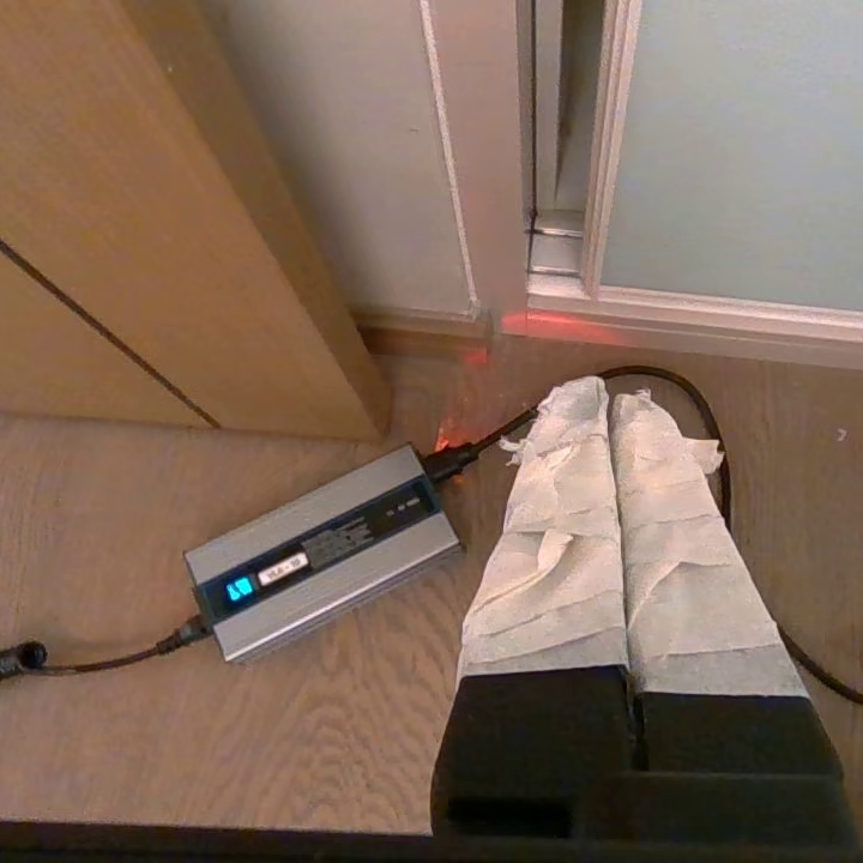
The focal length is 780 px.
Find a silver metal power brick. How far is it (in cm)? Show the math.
Position in the image: (314, 559)
Edge pixels: (202, 613), (437, 499)
Size in the image = sqrt((437 - 202)^2 + (613 - 499)^2) = 261 px
Real size: about 20.9 cm
Depth = focal length * real size / size in the image = 780 * 20.9 / 261 = 62.5 cm
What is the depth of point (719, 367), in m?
0.76
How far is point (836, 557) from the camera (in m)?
0.70
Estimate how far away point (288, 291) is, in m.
0.48
